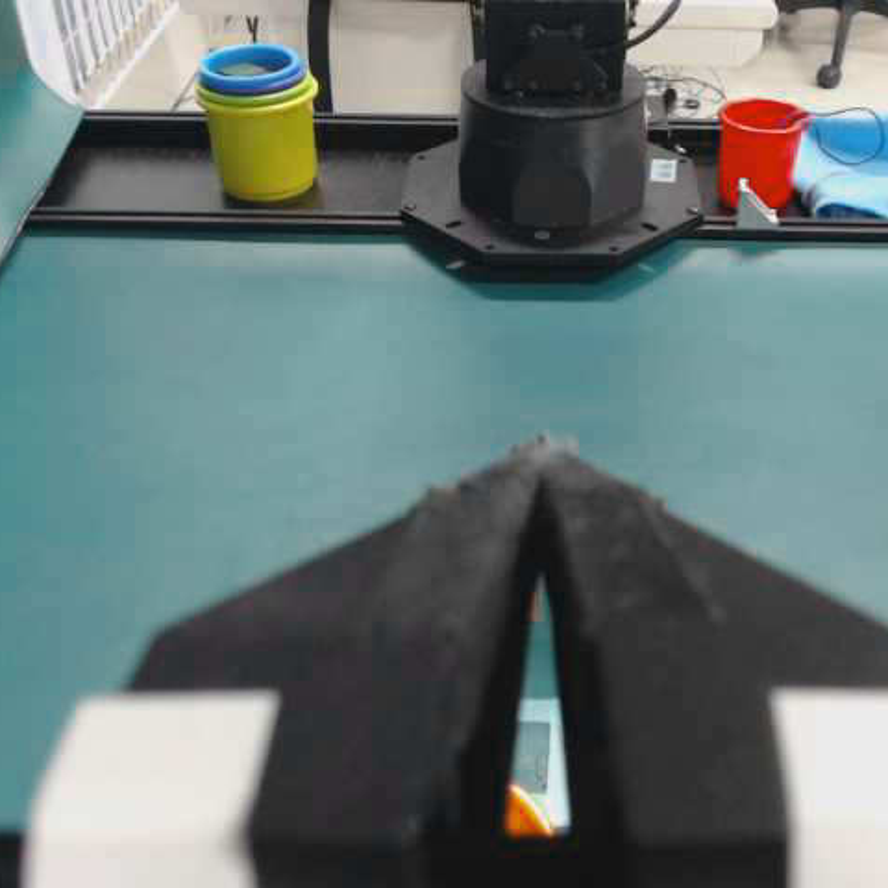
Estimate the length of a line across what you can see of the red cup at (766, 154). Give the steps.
Physical size ≈ 5.7 cm
Opposite edges: (721, 151), (796, 157)
Apparent size = sqrt((796 - 721)^2 + (157 - 151)^2) = 75 px
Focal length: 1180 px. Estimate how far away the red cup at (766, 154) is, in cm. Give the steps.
Depth = focal length * physical size / apparent size = 1180 * 5.7 / 75 = 89.7 cm
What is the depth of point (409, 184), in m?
0.89
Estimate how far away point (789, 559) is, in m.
0.56
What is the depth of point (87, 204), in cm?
89.7
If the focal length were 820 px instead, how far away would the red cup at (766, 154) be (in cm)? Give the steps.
Depth = focal length * physical size / apparent size = 820 * 5.7 / 75 = 62.3 cm
